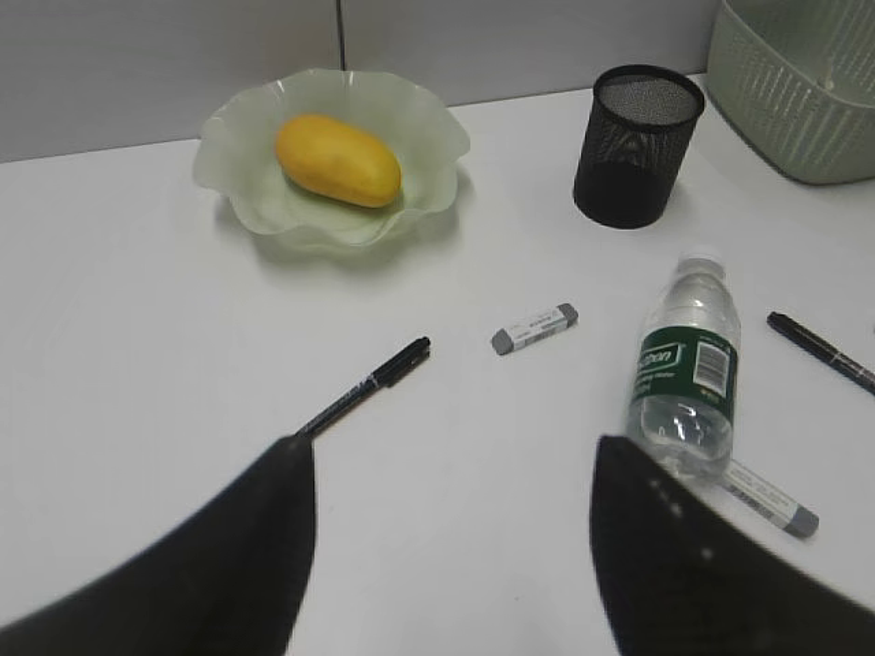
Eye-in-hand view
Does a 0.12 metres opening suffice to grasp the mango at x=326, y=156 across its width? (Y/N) Y.
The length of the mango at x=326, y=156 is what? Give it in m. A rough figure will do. 0.12 metres end to end.
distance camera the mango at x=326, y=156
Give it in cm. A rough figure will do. Close to 54 centimetres.
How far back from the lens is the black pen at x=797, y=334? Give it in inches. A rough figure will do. Approximately 19 inches.
